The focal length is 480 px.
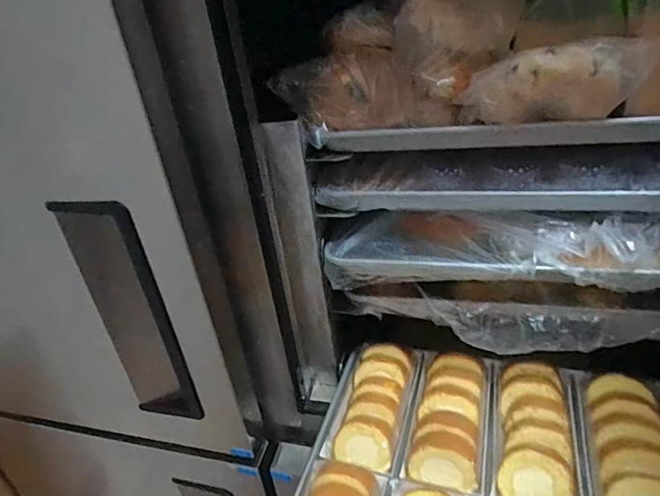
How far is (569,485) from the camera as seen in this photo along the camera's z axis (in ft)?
1.586

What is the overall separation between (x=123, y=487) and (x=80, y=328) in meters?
0.459

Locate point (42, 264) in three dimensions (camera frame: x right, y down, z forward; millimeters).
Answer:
(-621, 35, 986)

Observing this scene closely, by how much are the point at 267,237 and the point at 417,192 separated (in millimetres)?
171

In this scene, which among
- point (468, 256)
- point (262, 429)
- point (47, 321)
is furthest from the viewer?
point (47, 321)

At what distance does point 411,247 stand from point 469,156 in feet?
0.379

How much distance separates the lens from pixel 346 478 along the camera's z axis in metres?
0.498

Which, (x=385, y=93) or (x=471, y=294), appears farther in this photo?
(x=471, y=294)

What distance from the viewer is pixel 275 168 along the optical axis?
509 millimetres

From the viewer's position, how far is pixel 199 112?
1.473 feet

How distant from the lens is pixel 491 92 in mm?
420

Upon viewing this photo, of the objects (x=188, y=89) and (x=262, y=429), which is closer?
(x=188, y=89)

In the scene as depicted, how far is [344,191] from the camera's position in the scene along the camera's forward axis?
1.720 ft

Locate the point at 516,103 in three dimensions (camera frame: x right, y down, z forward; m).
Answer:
(0.160, -0.125, 0.421)

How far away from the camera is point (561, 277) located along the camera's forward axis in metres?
0.486

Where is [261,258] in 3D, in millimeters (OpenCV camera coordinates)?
(-79, 12, 541)

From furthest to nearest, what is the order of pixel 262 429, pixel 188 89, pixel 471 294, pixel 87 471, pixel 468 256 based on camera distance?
1. pixel 87 471
2. pixel 262 429
3. pixel 471 294
4. pixel 468 256
5. pixel 188 89

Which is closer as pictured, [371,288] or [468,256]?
[468,256]

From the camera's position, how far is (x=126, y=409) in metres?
1.166

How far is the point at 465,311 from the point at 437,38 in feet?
0.954

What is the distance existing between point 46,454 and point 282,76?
1.036m

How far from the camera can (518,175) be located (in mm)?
495

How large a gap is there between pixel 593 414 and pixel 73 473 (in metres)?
1.104
